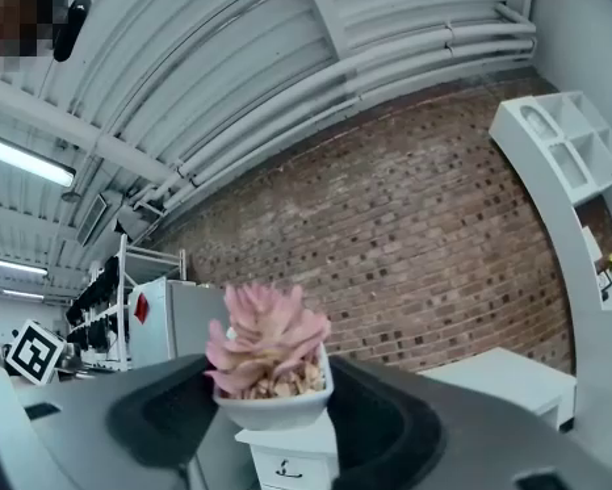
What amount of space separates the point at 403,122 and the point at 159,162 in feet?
7.288

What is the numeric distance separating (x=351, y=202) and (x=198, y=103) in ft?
5.020

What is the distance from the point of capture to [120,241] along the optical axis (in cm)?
198.1

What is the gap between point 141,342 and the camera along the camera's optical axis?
86.7 cm

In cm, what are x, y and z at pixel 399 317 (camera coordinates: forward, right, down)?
(102.1, 52.6, 38.8)

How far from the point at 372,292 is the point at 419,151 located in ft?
3.247

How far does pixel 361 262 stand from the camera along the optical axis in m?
1.181

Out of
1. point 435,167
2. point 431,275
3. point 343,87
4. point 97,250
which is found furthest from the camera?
point 97,250

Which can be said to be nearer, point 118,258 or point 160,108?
point 118,258

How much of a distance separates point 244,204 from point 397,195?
1191mm

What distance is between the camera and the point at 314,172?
1479 mm

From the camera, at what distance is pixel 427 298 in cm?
99.6

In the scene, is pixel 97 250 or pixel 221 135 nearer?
pixel 221 135

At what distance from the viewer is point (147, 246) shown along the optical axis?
216.8 cm

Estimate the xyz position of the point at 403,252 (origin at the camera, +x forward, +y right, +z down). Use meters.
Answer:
(1.109, 0.566, 0.040)

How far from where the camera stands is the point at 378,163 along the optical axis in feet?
4.310

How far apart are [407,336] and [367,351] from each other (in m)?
0.237

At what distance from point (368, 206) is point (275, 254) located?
71.0 centimetres

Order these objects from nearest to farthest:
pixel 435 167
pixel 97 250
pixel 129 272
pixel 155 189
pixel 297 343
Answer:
pixel 297 343 < pixel 435 167 < pixel 129 272 < pixel 155 189 < pixel 97 250

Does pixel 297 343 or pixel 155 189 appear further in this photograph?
pixel 155 189

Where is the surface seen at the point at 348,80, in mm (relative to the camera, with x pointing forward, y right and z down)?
(1368, 382, -1323)

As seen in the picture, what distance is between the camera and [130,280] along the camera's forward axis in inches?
43.85

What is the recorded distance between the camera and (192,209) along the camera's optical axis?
6.380 ft
